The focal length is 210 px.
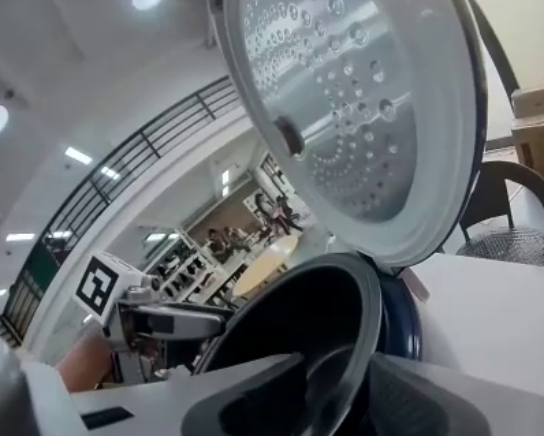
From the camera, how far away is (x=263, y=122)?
0.256 m

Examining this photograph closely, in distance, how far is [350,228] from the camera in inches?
7.34

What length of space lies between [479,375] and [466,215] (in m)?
0.889

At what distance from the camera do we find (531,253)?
0.395 meters

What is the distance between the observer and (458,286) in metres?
0.266

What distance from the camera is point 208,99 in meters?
4.414

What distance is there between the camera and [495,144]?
1666 millimetres

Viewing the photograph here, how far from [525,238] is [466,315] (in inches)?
30.50

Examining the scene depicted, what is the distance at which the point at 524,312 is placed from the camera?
0.437 feet

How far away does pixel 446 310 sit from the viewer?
0.815ft

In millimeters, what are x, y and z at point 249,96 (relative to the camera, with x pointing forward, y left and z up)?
(244, 32, 144)

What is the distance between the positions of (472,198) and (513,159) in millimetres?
1907

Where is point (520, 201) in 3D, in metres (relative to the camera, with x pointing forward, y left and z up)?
(0.996, -2.074, 0.271)

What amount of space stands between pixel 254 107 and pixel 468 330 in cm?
43.8

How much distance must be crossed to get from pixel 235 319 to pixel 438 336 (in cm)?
31.2

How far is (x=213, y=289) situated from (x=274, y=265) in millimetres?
1296

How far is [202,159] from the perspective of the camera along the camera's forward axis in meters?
4.163

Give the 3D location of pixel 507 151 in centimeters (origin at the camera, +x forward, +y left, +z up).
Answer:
(147.3, -270.2, 100.8)
